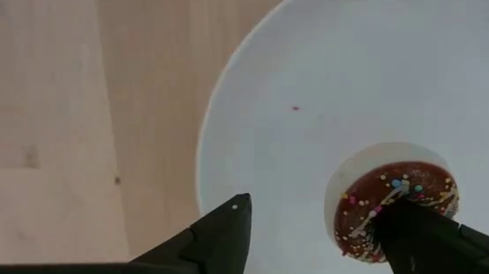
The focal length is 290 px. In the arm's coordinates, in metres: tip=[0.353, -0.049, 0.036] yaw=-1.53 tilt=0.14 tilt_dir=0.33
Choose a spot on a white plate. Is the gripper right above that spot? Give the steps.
White plate: pixel (264, 92)
Going straight down, the gripper lands at: (308, 172)
Offset right in the image ≈ -0.020 m
Offset up in the image ≈ 0.039 m
Image right, in the arm's axes = (cos(yaw), sin(yaw)) = (cos(-1.53), sin(-1.53)) = (0.041, -0.999)
Image up, in the arm's axes = (-sin(yaw), cos(yaw)) = (0.999, 0.041)
Move = offset right × image right + offset up × image up = -0.020 × (0.041, -0.999) + 0.039 × (0.999, 0.041) = (0.038, 0.022) m
Target = tip + move = (0.353, -0.049) + (0.038, 0.022) = (0.391, -0.027) m
Distance to move = √(0.038² + 0.022²) = 0.044 m
Lined up (within 0.02 m)? 0.044 ≥ 0.02, so no
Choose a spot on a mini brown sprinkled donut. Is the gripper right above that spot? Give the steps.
Mini brown sprinkled donut: pixel (360, 196)
Going straight down, the gripper lands at: (308, 172)
Offset right in the image ≈ 0.014 m
Offset up in the image ≈ 0.008 m (as if seen from straight overhead; perspective puts the point's pixel below the landing spot)
Image right, in the arm's axes = (cos(yaw), sin(yaw)) = (cos(-1.53), sin(-1.53)) = (0.041, -0.999)
Image up, in the arm's axes = (-sin(yaw), cos(yaw)) = (0.999, 0.041)
Move = offset right × image right + offset up × image up = 0.014 × (0.041, -0.999) + 0.008 × (0.999, 0.041) = (0.009, -0.014) m
Target = tip + move = (0.353, -0.049) + (0.009, -0.014) = (0.362, -0.063) m
Distance to move = √(0.009² + (-0.014)²) = 0.017 m
Lined up (within 0.02 m)? 0.017 < 0.02, so yes
